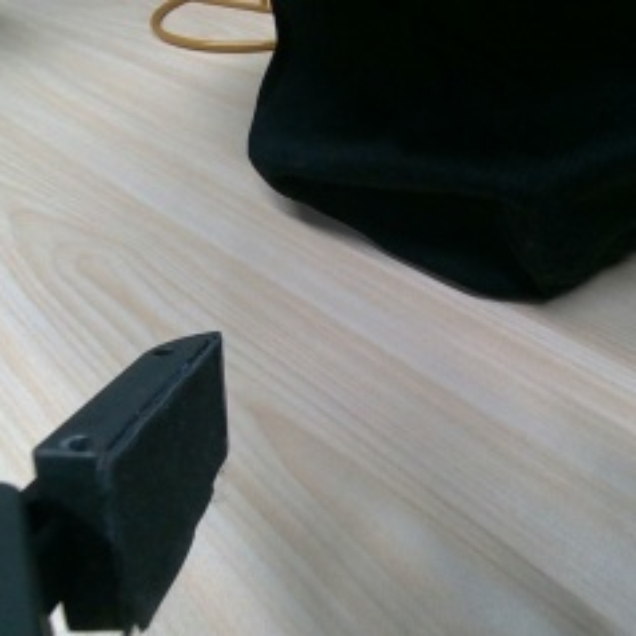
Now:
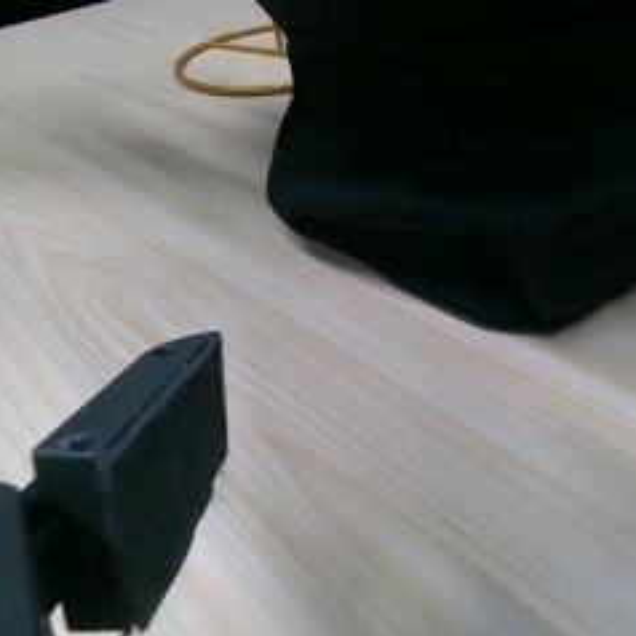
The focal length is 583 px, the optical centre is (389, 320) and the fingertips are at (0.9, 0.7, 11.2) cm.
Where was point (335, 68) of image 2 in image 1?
[321, 13]
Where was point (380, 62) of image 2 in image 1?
[370, 8]
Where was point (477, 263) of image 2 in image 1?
[468, 226]
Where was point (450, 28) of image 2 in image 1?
out of view
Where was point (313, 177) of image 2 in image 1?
[297, 134]
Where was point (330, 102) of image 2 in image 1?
[315, 56]
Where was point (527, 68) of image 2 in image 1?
[528, 15]
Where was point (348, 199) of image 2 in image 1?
[334, 156]
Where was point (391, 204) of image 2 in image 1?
[379, 162]
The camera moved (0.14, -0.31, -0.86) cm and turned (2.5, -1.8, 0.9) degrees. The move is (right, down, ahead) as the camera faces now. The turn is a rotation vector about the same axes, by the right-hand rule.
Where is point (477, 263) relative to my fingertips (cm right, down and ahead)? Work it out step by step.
Same point in image 1: (468, 226)
Lens distortion: small
Without the rotation = (468, 226) rotated by (-2.5, 1.8, -0.9) degrees = (485, 250)
Shift in y = 250 - 263 = -13 px
Pixels from centre = 250 - 320 = -70 px
Depth = (focal length · move down - pixels from centre · move ahead) / shift = (583 · (-0.31) - (-70) · (-0.86)) / (-13) = (-180.73 - 60.2) / (-13) = -240.93 / (-13) = 18.5 cm
Right of the camera = (x - centre x) · depth / focal length = (477 - 389) · 18.5 / 583 = 2.8 cm
Down from the camera = (y - centre y) · depth / focal length = (263 - 320) · 18.5 / 583 = -1.8 cm
Offset = (right, down, depth) - fingertips = (2.8, -1.8, 18.5) - (0.9, 0.7, 11.2) = (1.9, -2.5, 7.3) cm
If I closed now, would that point be between the fingertips? no
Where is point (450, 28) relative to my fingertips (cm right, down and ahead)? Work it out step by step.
Same point in image 1: out of view, so can't triangulate
Estimated depth ≈ 15.1 cm
Right of the camera = (x - centre x) · depth / focal length = (450 - 389) · 15.1 / 583 = 1.6 cm
Down from the camera = (y - centre y) · depth / focal length = (28 - 320) · 15.1 / 583 = -7.6 cm
Offset = (right, down, depth) - fingertips = (1.6, -7.6, 15.1) - (0.9, 0.7, 11.2) = (0.7, -8.3, 3.9) cm
If I closed now, would that point be between the fingertips? no
